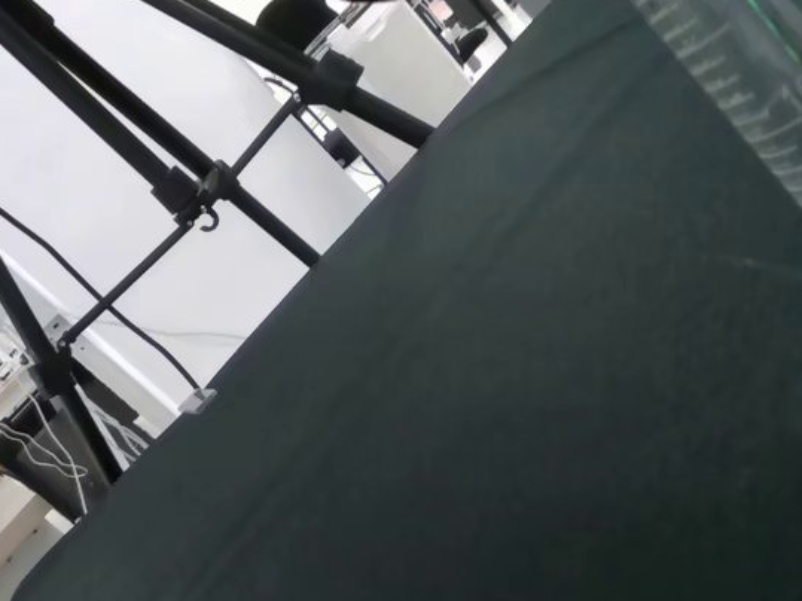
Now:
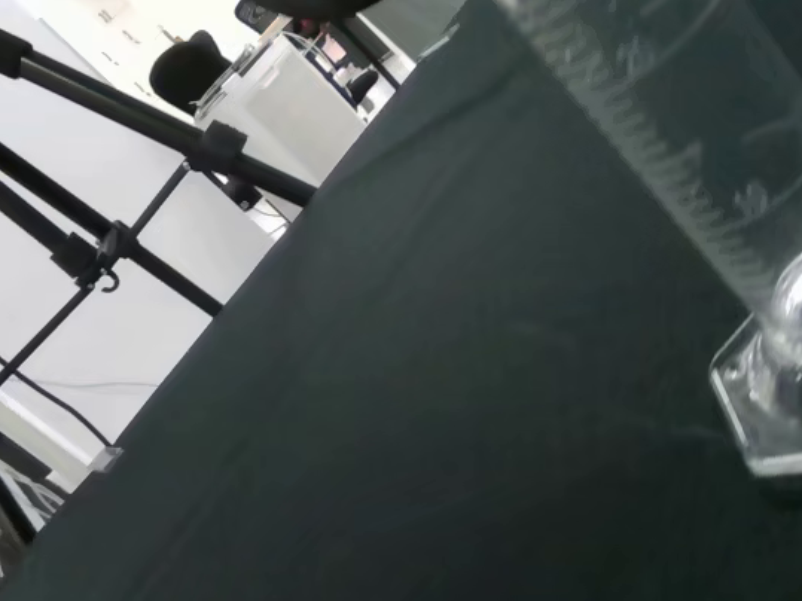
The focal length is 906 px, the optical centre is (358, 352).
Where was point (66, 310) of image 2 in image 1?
[165, 245]
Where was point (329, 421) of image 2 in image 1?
[461, 369]
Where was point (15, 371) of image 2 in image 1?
[110, 306]
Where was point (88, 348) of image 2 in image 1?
[180, 296]
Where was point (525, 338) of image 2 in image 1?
[738, 275]
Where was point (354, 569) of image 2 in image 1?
[505, 544]
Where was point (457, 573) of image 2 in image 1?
[660, 564]
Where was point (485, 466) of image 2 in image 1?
[692, 430]
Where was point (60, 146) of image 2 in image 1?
[164, 91]
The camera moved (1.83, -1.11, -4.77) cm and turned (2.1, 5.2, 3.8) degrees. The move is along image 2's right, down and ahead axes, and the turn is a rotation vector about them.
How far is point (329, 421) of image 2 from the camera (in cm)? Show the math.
Same point in image 1: (461, 369)
Lens distortion: small
With the camera's turn undone = (461, 369) rotated by (-2.1, -5.2, -3.8) degrees = (380, 398)
Disparity in x = 380 - 329 = 51 px
Pixels from centre = 380 - 358 = 22 px
Depth = (focal length * move right - pixels from centre * move ahead) / disparity = (906 * 1.83 - 22 * (-4.77)) / 51 = (1657.98 - (-104.94)) / 51 = 1762.92 / 51 = 34.6 cm
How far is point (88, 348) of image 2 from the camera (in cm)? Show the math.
Same point in image 1: (180, 296)
Lens distortion: small
With the camera's turn undone = (180, 296) rotated by (-2.1, -5.2, -3.8) degrees = (91, 343)
Disparity in y = 343 - 348 = -5 px, too small to triangulate
Depth ≈ 222.1 cm
